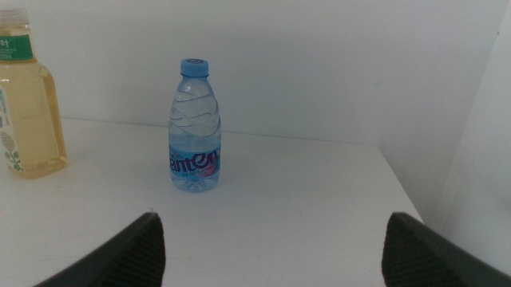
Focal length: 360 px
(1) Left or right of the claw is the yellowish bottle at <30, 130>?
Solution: left
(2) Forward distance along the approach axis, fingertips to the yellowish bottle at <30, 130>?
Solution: 31.3 cm
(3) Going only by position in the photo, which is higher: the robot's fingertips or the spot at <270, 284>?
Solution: the robot's fingertips
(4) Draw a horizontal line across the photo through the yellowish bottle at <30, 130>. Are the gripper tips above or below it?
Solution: below
